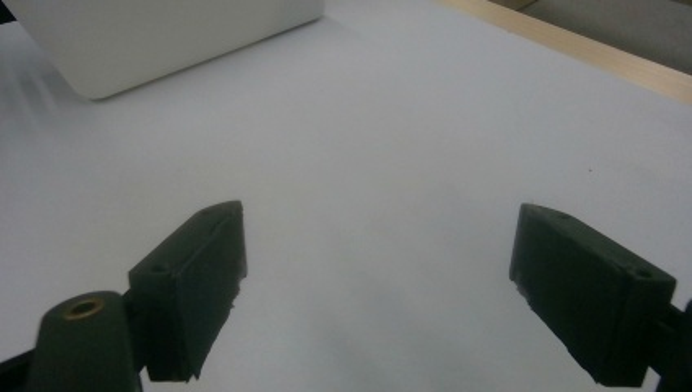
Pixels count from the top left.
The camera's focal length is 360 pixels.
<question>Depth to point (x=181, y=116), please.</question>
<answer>29.8 centimeters or so.</answer>
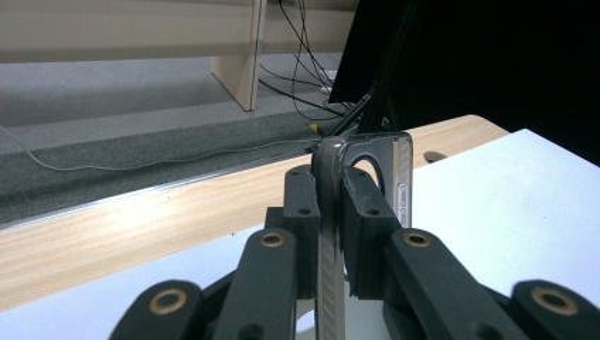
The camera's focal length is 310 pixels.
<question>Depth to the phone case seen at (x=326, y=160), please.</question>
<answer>10.7 centimeters or so.</answer>
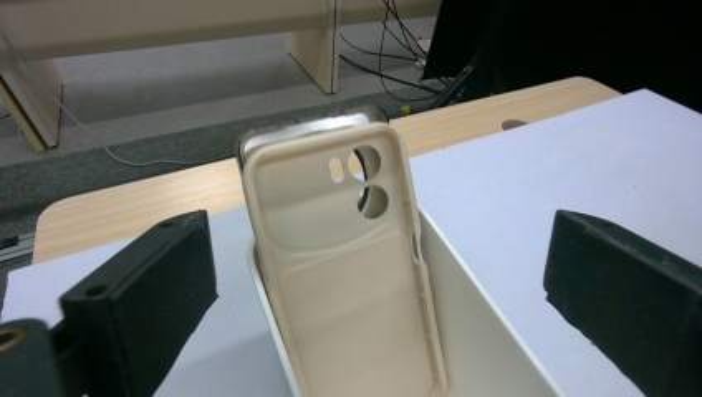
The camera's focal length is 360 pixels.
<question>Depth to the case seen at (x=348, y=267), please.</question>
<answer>18.3 centimeters or so.</answer>
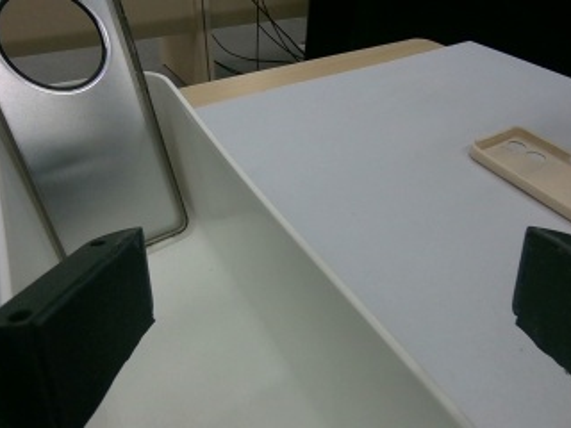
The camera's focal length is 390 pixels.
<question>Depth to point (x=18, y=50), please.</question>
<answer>135.1 centimeters or so.</answer>
